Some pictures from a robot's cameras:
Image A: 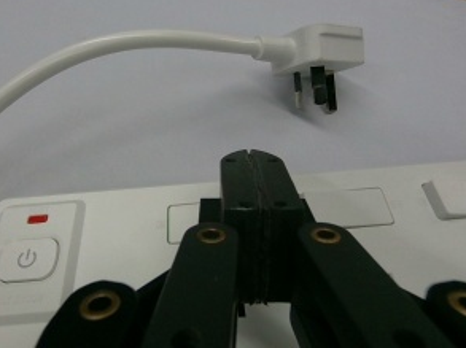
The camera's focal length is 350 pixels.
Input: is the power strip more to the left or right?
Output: Right.
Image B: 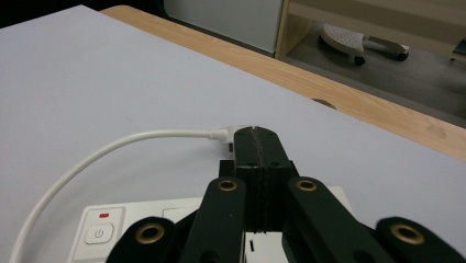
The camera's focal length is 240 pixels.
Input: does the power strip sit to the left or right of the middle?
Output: Left.
